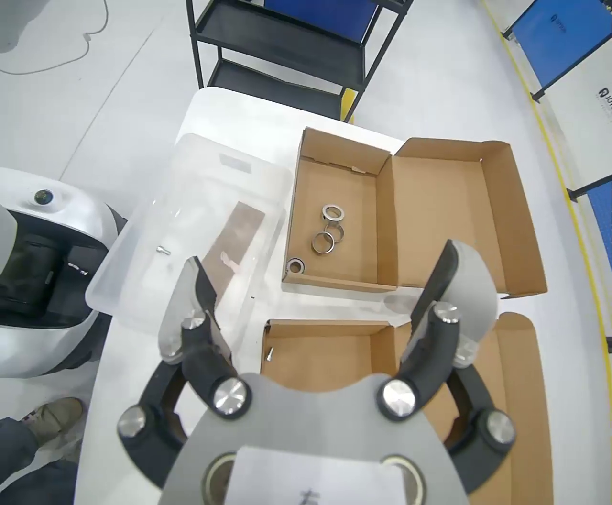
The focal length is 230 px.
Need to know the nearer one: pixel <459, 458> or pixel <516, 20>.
pixel <459, 458>
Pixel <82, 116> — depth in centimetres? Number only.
108.1
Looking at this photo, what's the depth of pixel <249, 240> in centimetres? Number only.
44.7
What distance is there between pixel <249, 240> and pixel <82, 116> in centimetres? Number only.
144.4
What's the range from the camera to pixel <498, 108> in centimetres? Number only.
231.3
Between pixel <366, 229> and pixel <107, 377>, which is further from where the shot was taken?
pixel <366, 229>
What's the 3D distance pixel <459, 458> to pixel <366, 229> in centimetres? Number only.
48.8
